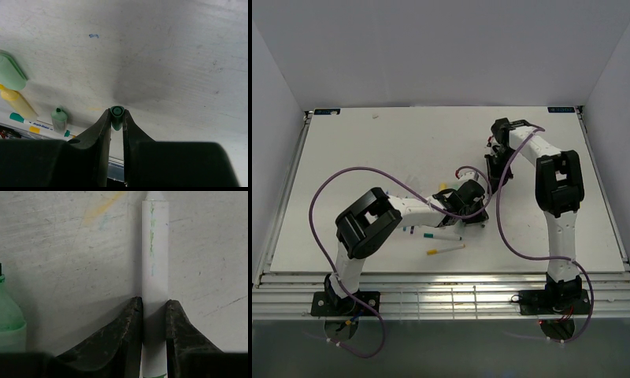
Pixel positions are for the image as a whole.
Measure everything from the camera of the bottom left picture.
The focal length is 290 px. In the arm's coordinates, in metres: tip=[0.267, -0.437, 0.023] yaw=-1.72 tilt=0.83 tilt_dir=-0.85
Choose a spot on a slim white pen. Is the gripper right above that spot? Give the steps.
Slim white pen: pixel (155, 241)
Spot straight below the gripper: (155, 306)
Gap right in the image ~ -0.001 m
Gap up in the image ~ 0.033 m
Image right, in the arm's axes = (cos(yaw), sin(yaw)) = (cos(-1.72), sin(-1.72)) = (-0.149, -0.989)
Image up, in the arm's axes = (-sin(yaw), cos(yaw)) = (0.989, -0.149)
Move = gap right * image right + gap up * image up = -0.001 * (-0.149, -0.989) + 0.033 * (0.989, -0.149) = (0.033, -0.004) m
Target = tip + move = (0.267, -0.437) + (0.033, -0.004) = (0.300, -0.441) m
Length of the move = sqrt(0.033**2 + (-0.004)**2) = 0.033 m
Lined up (within 0.02 m)? 0.033 >= 0.02, so no
